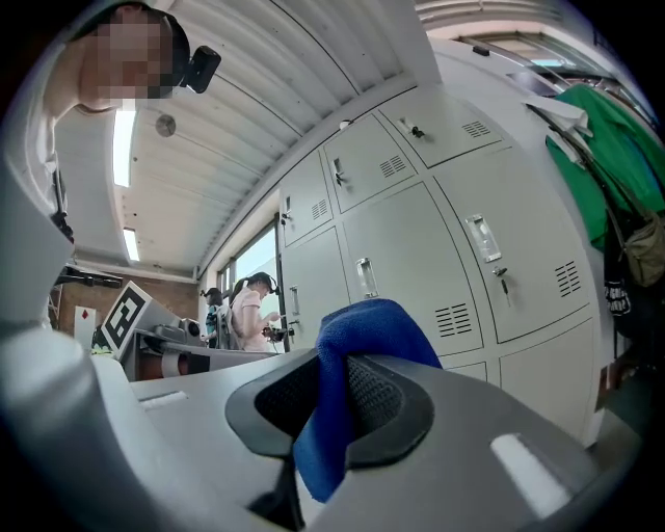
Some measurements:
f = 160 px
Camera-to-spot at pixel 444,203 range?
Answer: Around 31.5 cm
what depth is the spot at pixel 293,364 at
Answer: Around 7.9 cm
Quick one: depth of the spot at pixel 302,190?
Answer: Around 64.5 cm
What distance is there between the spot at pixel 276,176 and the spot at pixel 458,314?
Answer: Around 195.8 cm
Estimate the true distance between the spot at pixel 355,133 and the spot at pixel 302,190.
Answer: Around 33.0 cm
